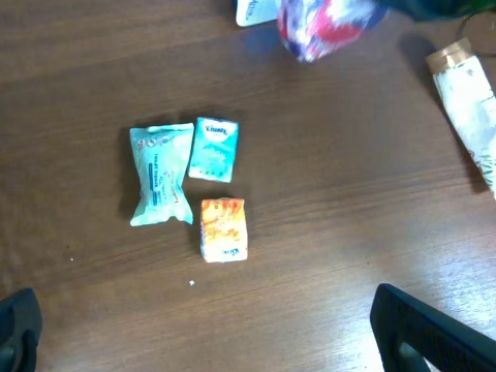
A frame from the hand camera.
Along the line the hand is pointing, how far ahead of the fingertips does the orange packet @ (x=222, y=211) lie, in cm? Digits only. 28.1
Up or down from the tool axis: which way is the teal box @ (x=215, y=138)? down
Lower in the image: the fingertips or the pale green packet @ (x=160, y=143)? The fingertips
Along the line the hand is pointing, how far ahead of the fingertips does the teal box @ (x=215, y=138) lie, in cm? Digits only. 32.4
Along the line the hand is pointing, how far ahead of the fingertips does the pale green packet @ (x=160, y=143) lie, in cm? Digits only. 30.7
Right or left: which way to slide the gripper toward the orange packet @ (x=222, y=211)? right
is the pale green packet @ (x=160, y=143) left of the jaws Yes
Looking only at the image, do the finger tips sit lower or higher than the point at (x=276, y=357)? Higher
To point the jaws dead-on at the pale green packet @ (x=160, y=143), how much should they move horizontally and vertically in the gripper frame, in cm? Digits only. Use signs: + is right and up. [-5.7, -5.6]
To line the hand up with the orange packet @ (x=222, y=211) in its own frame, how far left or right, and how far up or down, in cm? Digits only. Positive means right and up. [1.6, -13.4]
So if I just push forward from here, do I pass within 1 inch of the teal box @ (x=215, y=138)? No
